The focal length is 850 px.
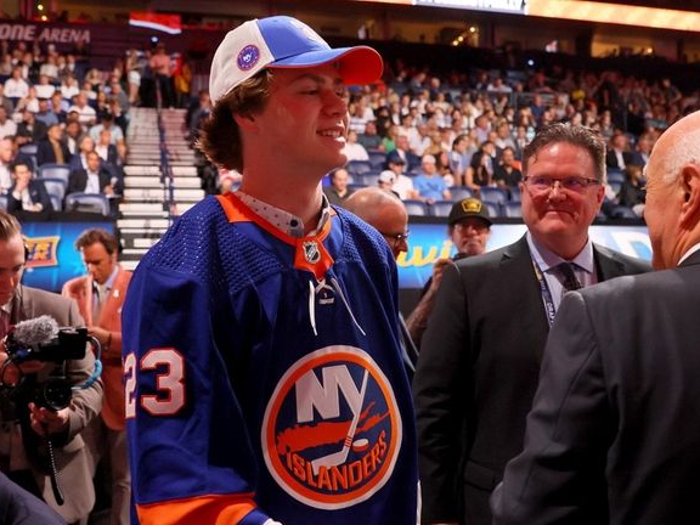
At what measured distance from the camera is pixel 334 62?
4.92 ft

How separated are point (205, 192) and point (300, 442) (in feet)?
34.7

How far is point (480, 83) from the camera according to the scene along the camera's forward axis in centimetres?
1892

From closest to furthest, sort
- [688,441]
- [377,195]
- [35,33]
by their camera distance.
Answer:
1. [688,441]
2. [377,195]
3. [35,33]

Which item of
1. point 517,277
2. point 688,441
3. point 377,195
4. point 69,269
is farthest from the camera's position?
point 69,269

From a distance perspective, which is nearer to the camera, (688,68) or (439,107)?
(439,107)

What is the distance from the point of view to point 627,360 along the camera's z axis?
115 cm

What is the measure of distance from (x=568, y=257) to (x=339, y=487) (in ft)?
3.90

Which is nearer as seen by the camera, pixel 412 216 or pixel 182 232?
pixel 182 232

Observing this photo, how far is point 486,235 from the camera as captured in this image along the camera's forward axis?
4708 mm

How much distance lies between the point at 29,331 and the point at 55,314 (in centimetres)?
40

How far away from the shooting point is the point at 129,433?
4.15 feet

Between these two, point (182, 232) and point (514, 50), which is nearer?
point (182, 232)

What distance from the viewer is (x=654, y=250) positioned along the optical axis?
4.44 feet

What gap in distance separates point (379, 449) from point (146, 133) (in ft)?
43.4

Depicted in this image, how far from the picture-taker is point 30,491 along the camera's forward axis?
2647mm

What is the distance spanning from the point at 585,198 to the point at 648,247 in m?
8.80

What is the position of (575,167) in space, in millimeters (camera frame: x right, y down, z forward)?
(606, -257, 2322)

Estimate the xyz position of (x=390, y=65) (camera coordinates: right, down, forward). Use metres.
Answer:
(0.91, -4.45, 19.25)

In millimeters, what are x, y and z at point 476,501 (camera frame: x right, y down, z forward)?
(319, 601, 2160)

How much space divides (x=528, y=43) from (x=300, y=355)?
2417 cm

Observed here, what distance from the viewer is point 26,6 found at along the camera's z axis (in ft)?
63.6

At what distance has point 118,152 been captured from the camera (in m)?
12.1
